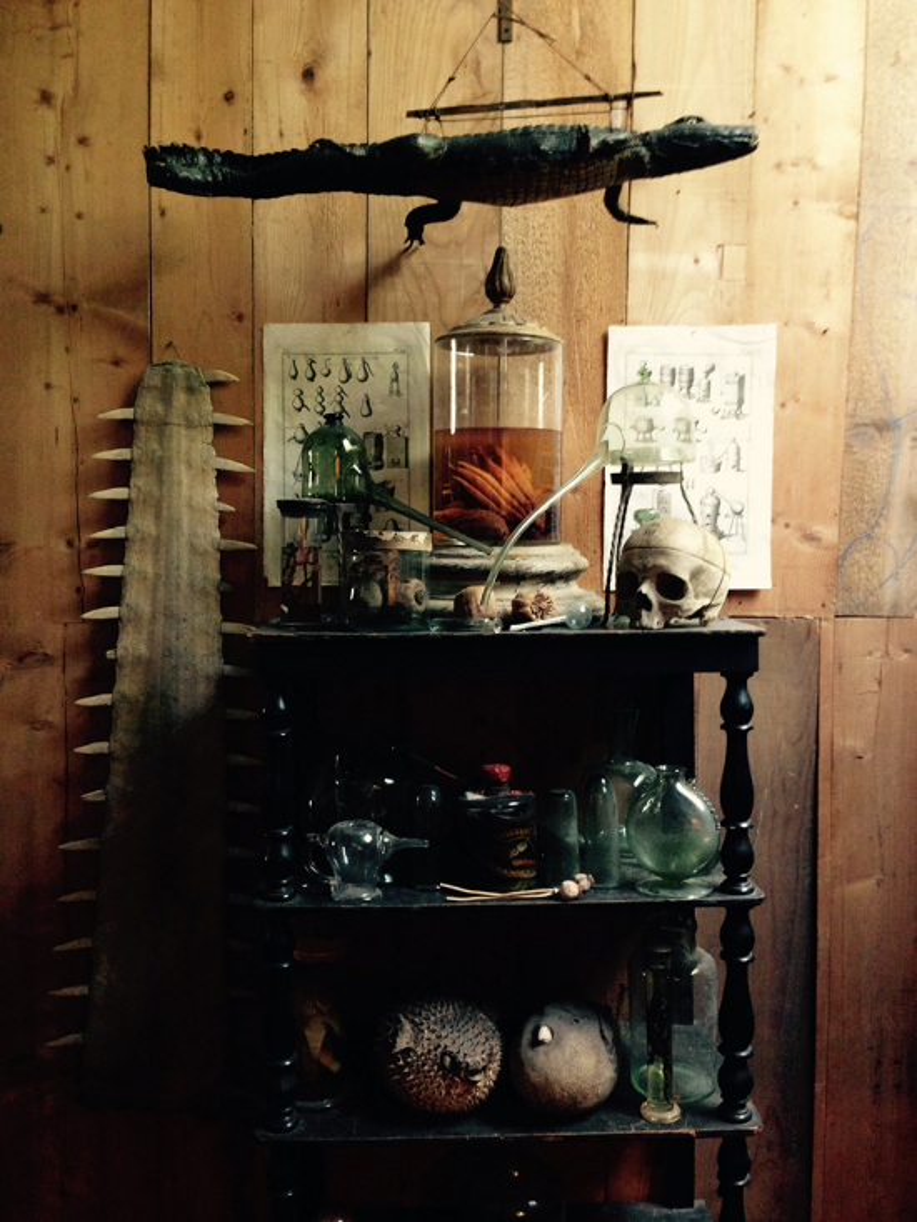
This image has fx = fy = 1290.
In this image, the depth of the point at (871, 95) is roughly 205 cm.
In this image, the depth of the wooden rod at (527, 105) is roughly 195 cm.
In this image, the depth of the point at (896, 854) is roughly 214 cm.
